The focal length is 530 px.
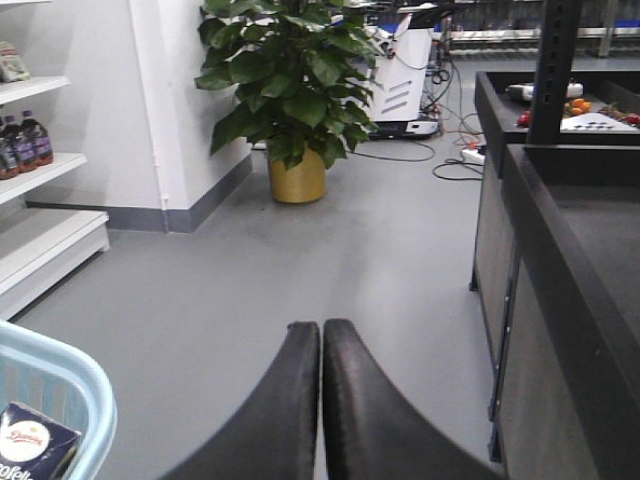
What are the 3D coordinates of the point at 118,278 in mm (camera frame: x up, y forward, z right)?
(-154, 2117, -800)

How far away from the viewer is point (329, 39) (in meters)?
2.28

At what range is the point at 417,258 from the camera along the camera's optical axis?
2189 millimetres

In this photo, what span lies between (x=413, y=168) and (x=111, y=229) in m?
1.75

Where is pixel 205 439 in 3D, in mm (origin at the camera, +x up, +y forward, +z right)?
(-503, 1360, -288)

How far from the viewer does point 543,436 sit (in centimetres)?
86.2

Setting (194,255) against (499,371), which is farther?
(194,255)

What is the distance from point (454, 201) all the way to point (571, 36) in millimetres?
1829

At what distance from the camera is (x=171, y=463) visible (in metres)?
1.30

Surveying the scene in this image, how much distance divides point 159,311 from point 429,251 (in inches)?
43.27

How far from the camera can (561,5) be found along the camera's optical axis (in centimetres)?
91.0

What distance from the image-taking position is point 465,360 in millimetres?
1600

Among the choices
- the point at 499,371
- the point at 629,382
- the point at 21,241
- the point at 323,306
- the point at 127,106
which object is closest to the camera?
the point at 629,382

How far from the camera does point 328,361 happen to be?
100 millimetres

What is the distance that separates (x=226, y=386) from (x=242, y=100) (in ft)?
4.84

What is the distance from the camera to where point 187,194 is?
244.8cm

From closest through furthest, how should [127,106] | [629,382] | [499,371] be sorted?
[629,382]
[499,371]
[127,106]

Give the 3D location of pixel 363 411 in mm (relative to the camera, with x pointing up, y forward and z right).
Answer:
(-26, 81, 6)

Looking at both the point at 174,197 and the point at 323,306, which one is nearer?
the point at 323,306

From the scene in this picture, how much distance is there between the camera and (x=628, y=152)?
95.4cm

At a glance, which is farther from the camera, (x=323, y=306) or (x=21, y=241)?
(x=21, y=241)

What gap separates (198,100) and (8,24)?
2.695 ft

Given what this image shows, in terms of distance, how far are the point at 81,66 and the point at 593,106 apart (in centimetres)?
196.4
